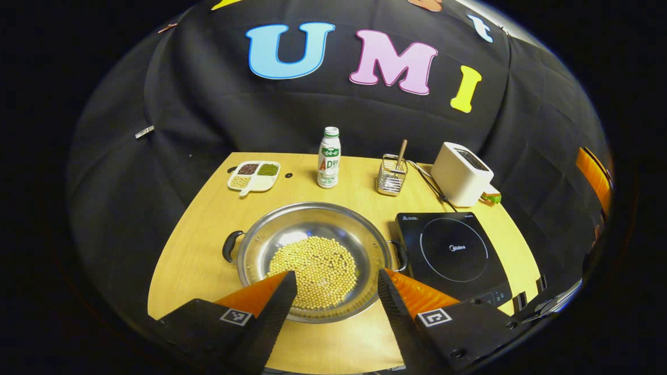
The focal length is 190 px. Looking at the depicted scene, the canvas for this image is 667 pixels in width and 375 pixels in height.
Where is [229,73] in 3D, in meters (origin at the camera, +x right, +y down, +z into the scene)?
(-0.391, -0.487, 0.471)

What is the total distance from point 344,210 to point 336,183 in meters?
0.221

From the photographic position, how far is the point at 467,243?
33.0 centimetres

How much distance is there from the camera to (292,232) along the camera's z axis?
35.9 centimetres

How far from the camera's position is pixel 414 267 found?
11.59 inches

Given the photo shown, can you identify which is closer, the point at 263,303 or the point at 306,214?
the point at 263,303

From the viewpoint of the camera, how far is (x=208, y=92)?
0.497 metres

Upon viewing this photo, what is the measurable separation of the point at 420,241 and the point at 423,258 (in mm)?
47

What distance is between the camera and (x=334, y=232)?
0.374 meters

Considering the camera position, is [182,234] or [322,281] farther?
[182,234]

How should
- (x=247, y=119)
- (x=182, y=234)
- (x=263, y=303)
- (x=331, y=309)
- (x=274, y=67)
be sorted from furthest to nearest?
(x=247, y=119)
(x=274, y=67)
(x=182, y=234)
(x=331, y=309)
(x=263, y=303)

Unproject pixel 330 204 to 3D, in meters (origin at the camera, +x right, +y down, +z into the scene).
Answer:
(-0.006, 0.041, 0.372)

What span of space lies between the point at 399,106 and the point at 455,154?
0.336 meters

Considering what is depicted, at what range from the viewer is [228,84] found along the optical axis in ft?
1.650

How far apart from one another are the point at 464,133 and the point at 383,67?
0.587 m

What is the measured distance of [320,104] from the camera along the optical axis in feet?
2.132

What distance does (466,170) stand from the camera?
444mm

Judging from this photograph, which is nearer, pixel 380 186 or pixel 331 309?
pixel 331 309

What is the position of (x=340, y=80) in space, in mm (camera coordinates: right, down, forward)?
(24, -460, 582)

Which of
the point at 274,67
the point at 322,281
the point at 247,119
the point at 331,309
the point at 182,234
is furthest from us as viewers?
the point at 247,119

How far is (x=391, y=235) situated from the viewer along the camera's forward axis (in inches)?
16.58

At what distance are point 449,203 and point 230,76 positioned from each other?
93.1cm

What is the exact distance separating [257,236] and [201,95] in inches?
26.54
